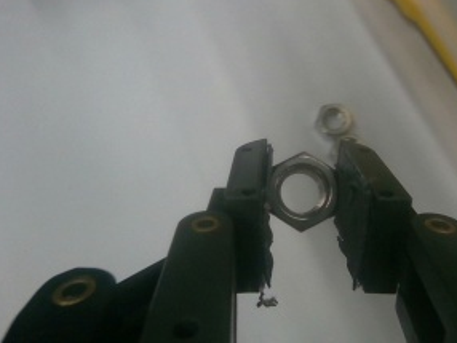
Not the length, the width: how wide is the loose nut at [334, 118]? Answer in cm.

2.3

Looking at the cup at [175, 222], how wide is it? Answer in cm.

Not found.

